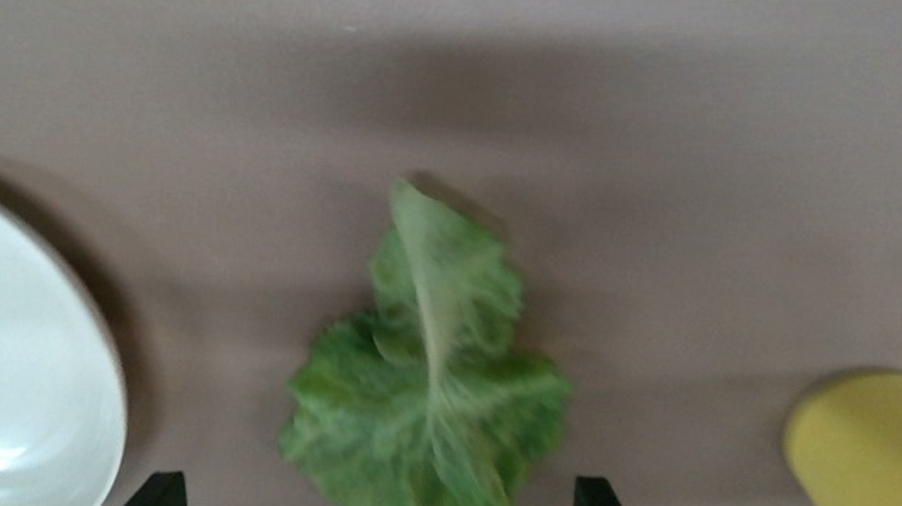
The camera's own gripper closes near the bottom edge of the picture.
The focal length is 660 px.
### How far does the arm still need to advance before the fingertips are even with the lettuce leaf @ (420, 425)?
10 cm

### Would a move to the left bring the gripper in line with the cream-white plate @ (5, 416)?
yes

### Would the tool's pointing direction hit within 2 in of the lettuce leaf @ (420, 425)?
yes

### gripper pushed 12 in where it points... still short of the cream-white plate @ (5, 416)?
no

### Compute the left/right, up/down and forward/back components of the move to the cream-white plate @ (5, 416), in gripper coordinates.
left: 19 cm, then down: 3 cm, then forward: 14 cm

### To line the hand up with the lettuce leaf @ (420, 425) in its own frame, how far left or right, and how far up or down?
right: 1 cm, then down: 2 cm

